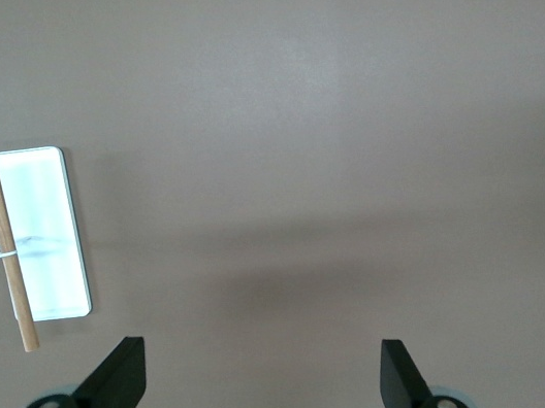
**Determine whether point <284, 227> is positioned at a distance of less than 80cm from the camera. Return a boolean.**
True

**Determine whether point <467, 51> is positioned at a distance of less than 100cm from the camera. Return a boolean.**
True

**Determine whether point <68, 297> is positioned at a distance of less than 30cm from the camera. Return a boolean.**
False

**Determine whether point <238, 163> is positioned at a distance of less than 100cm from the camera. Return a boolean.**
True

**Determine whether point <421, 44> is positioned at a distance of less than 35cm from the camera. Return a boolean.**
False

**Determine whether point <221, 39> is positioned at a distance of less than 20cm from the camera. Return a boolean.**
False

